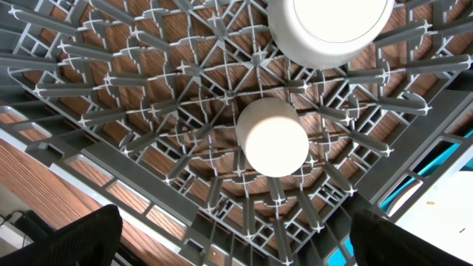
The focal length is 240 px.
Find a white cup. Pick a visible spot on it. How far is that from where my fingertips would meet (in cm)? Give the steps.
Where the fingertips would meet: at (234, 218), depth ≈ 9.5 cm
White cup: at (324, 29), depth ≈ 21.4 cm
Forward = object depth - fingertip depth = 21.4 - 9.5 = 11.9 cm
Right of the fingertips ≈ 7.9 cm
Down from the fingertips ≈ -12.7 cm
Straight-line distance = √(forward² + right² + down²) = √(11.9² + 7.9² + (-12.7)²) = 19.1 cm
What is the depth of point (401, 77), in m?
0.302
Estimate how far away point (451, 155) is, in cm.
23.1
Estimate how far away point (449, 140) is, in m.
0.247
